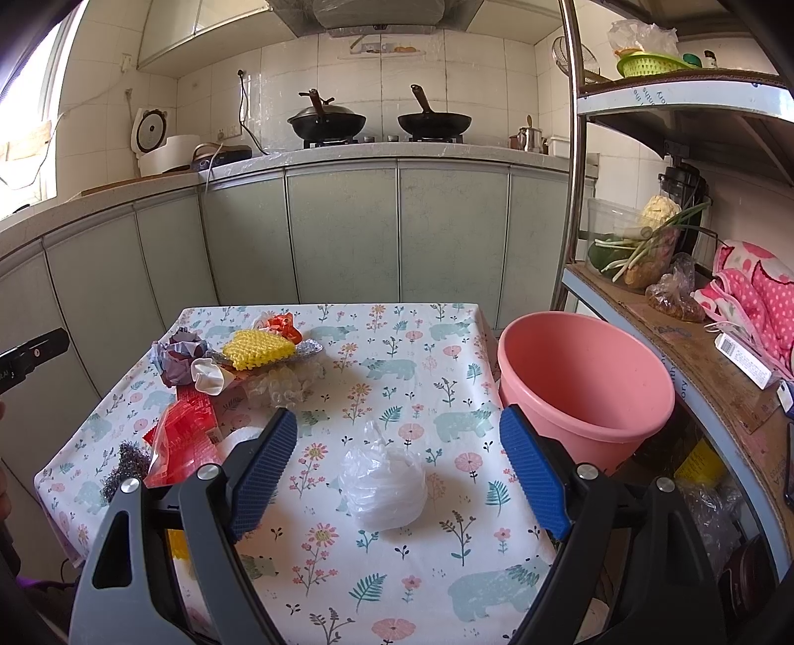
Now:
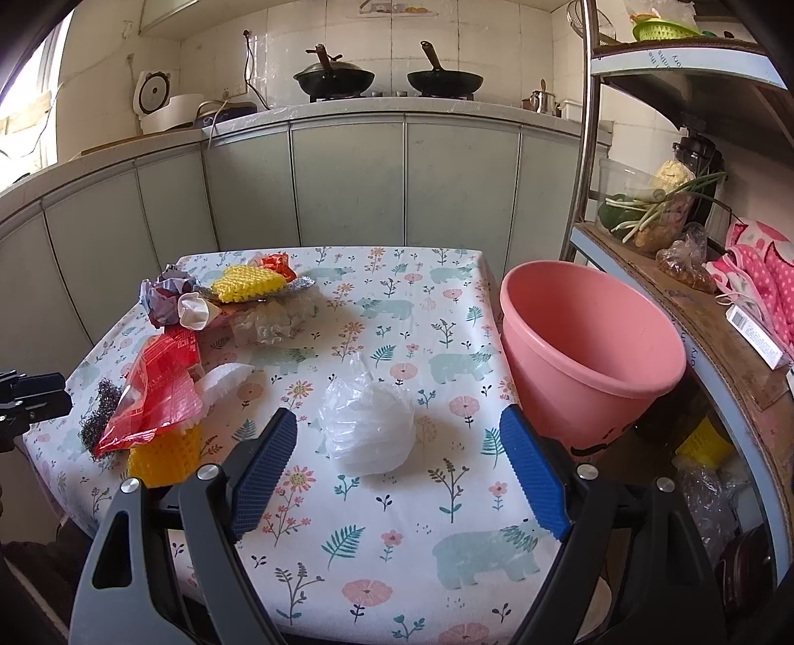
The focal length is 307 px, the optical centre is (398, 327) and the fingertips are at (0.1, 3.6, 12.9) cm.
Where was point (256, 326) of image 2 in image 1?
[269, 392]
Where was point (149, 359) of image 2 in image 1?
[167, 422]
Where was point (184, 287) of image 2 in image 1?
[196, 350]
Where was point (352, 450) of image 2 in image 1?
[373, 511]
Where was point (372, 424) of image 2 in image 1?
[390, 489]
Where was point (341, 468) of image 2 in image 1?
[361, 525]
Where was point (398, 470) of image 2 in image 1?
[413, 524]
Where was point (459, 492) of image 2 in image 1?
[468, 540]
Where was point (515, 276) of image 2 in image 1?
[510, 332]
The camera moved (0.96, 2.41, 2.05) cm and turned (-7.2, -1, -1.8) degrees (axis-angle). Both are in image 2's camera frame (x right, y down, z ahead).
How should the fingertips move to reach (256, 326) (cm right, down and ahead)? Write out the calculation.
Match in image 1: (269, 392)
Lens distortion: too large to triangulate
Estimated depth ≈ 26.0 cm
Right of the camera ≈ -13.0 cm
Down from the camera ≈ -0.1 cm
Offset = (right, down, depth) - fingertips = (-13.0, -0.1, 26.0) - (0.1, 3.6, 12.9) = (-13.1, -3.7, 13.1) cm
Between the fingers? no
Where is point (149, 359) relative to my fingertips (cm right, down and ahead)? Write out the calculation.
Match in image 1: (167, 422)
Lens distortion: too large to triangulate
Estimated depth ≈ 19.8 cm
Right of the camera ≈ -21.4 cm
Down from the camera ≈ 2.7 cm
Offset = (right, down, depth) - fingertips = (-21.4, 2.7, 19.8) - (0.1, 3.6, 12.9) = (-21.5, -0.9, 6.9) cm
Between the fingers? no
